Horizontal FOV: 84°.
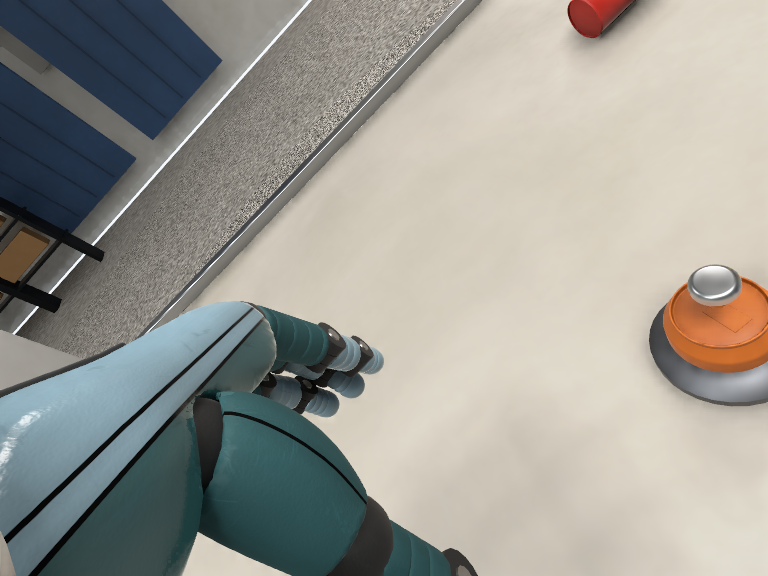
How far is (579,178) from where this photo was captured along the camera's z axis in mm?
505

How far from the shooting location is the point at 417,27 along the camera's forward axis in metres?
3.050

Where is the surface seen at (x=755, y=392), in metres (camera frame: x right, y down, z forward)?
(0.265, 0.075, 0.303)

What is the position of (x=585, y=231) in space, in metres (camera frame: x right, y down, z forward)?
(0.220, -0.062, 0.465)

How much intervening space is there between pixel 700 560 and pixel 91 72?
6.592m

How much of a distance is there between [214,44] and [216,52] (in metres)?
0.091

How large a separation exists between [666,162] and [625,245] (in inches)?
4.15

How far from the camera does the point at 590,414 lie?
0.372 meters

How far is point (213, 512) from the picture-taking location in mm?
70

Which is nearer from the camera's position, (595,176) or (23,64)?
(595,176)

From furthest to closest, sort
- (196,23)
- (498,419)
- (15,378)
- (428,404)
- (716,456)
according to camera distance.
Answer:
(196,23), (15,378), (428,404), (498,419), (716,456)

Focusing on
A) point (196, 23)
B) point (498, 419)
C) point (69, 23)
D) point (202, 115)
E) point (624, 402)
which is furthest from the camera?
point (202, 115)

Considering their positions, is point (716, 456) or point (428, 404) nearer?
point (716, 456)

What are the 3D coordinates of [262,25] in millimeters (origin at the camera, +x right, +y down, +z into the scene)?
(-1583, -3420, 5538)

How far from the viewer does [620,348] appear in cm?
38.4

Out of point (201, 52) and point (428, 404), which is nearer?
point (428, 404)

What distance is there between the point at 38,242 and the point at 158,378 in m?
6.373

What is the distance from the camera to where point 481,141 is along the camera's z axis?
2.132 ft

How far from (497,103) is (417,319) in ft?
1.247

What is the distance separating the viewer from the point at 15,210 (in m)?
4.758

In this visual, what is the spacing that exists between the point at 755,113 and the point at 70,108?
675.7 cm

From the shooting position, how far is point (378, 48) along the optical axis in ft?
10.818

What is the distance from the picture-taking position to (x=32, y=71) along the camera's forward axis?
4940mm
